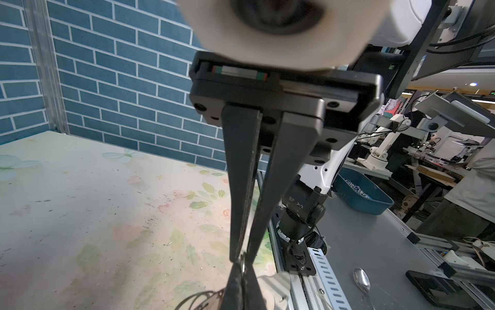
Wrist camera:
The spoon is located 17 inches from the end effector's fingertips.
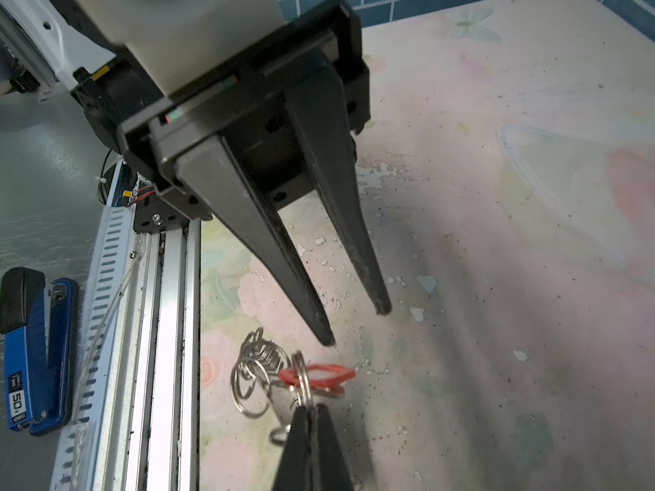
The blue stapler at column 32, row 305 is located 14 inches from the end effector's fingertips.
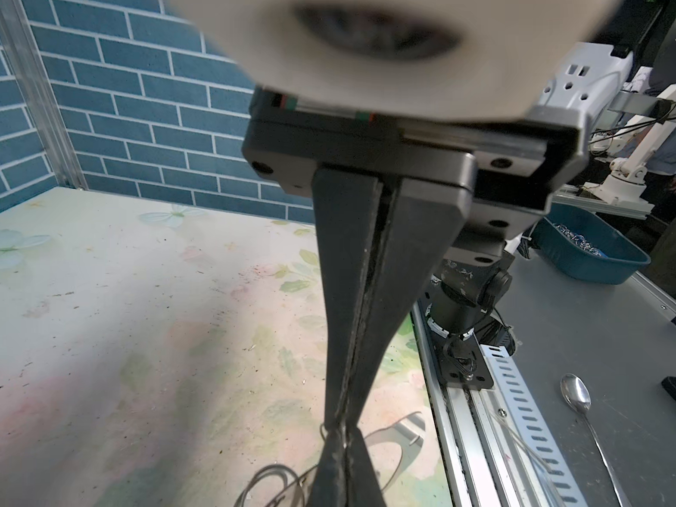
The spoon is located 16 inches from the end effector's fingertips.
